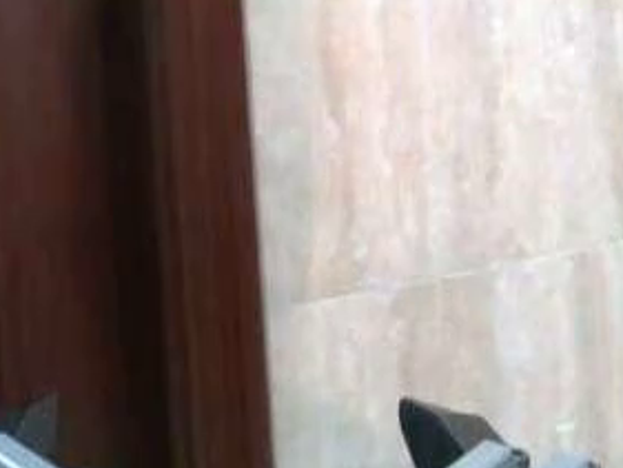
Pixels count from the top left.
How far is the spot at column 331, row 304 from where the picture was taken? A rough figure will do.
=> The camera is 63 centimetres from the spot at column 331, row 304.
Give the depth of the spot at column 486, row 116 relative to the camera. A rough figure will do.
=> Roughly 70 centimetres from the viewpoint.
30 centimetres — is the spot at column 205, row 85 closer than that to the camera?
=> No
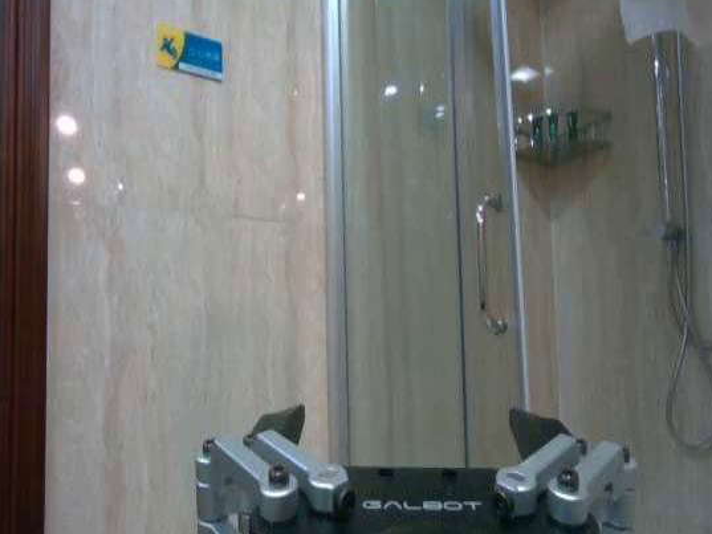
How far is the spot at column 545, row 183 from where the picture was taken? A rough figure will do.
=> The camera is 144 centimetres from the spot at column 545, row 183.
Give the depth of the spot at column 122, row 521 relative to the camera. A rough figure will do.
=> Roughly 77 centimetres from the viewpoint.
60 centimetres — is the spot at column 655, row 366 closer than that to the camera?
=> No
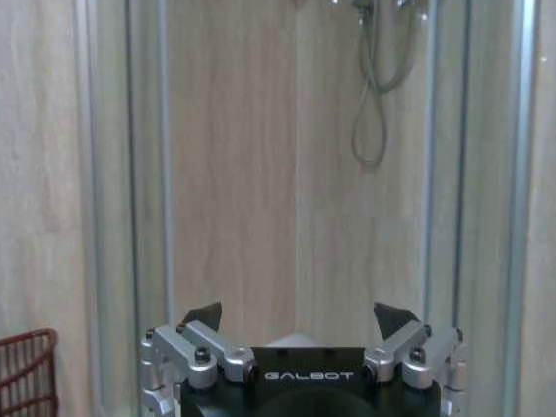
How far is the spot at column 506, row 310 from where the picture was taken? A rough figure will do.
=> The camera is 88 centimetres from the spot at column 506, row 310.
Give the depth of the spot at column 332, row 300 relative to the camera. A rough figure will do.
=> Roughly 132 centimetres from the viewpoint.
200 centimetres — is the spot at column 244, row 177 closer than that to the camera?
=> Yes
